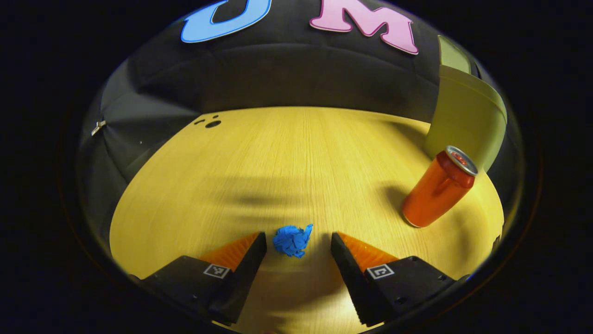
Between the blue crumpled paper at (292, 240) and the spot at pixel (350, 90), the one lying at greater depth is the spot at pixel (350, 90).
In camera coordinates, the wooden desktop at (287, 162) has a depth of 253 millimeters.
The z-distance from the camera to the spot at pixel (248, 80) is 349 millimeters.
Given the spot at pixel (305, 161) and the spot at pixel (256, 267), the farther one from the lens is the spot at pixel (305, 161).
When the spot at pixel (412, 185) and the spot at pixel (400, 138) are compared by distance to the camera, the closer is the spot at pixel (412, 185).
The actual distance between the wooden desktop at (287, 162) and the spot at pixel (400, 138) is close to 331 millimeters.
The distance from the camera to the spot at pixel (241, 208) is 182 millimeters.
